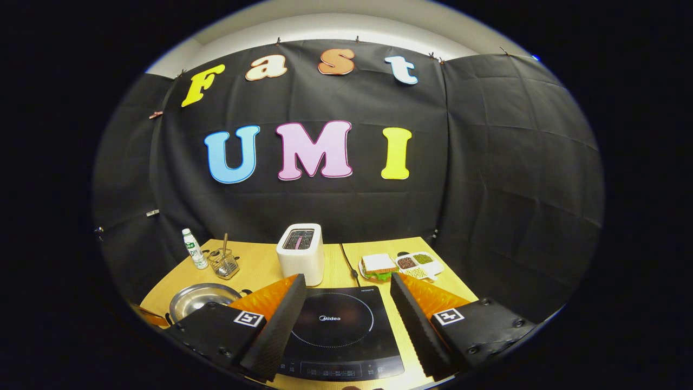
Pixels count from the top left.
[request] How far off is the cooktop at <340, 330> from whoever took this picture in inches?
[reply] Roughly 11.0 inches.
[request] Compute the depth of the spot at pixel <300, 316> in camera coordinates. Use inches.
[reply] Roughly 12.6 inches.
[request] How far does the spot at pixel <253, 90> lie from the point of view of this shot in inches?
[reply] Roughly 25.1 inches.
